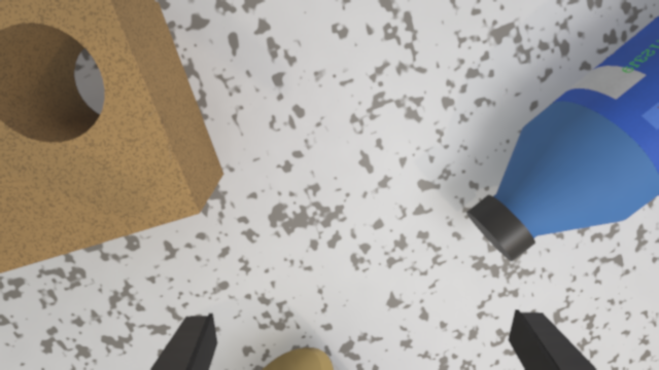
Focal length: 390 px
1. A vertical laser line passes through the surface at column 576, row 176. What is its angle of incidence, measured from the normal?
40°.
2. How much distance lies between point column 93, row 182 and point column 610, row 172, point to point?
19cm.
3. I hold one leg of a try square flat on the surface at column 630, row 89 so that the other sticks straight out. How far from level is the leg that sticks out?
34°.
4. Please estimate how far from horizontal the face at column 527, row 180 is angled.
65°.
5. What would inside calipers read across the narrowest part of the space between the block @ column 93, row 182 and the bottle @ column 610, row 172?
12cm.
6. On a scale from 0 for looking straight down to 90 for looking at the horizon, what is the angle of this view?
17°.
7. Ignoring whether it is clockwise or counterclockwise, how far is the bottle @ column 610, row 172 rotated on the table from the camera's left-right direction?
41°.
